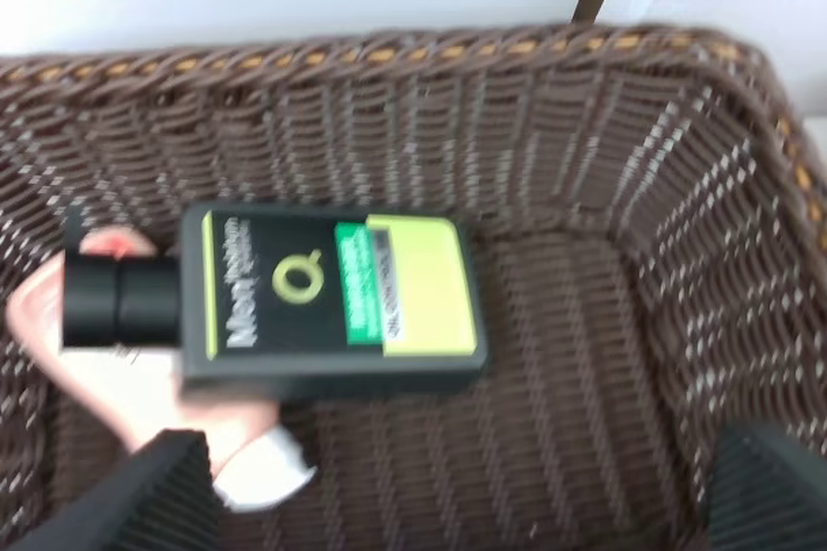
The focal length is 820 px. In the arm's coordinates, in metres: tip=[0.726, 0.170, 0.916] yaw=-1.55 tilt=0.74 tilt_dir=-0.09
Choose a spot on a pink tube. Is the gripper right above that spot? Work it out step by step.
Pink tube: pixel (102, 365)
Spot straight below the gripper: (398, 496)
Error right in the picture ≈ -0.100 m
Error up in the picture ≈ 0.041 m
Picture right, in the arm's axes = (cos(yaw), sin(yaw)) = (cos(-1.55), sin(-1.55)) = (0.021, -1.000)
Picture up, in the arm's axes = (-sin(yaw), cos(yaw)) = (1.000, 0.021)
Move = error right · picture right + error up · picture up = -0.100 · (0.021, -1.000) + 0.041 · (1.000, 0.021) = (0.039, 0.101) m
Target = tip + move = (0.726, 0.170) + (0.039, 0.101) = (0.765, 0.271) m
Distance to move = √(0.039² + 0.101²) = 0.108 m
Lined up (within 0.02 m)? 0.108 ≥ 0.02, so no
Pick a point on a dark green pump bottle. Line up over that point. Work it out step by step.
Dark green pump bottle: pixel (328, 304)
Spot straight below the gripper: (398, 496)
Error right in the picture ≈ -0.026 m
Error up in the picture ≈ 0.058 m
Picture right, in the arm's axes = (cos(yaw), sin(yaw)) = (cos(-1.55), sin(-1.55)) = (0.021, -1.000)
Picture up, in the arm's axes = (-sin(yaw), cos(yaw)) = (1.000, 0.021)
Move = error right · picture right + error up · picture up = -0.026 · (0.021, -1.000) + 0.058 · (1.000, 0.021) = (0.057, 0.027) m
Target = tip + move = (0.726, 0.170) + (0.057, 0.027) = (0.783, 0.197) m
Distance to move = √(0.057² + 0.027²) = 0.063 m
Lined up to begin with (within 0.02 m)? 0.063 ≥ 0.02, so no
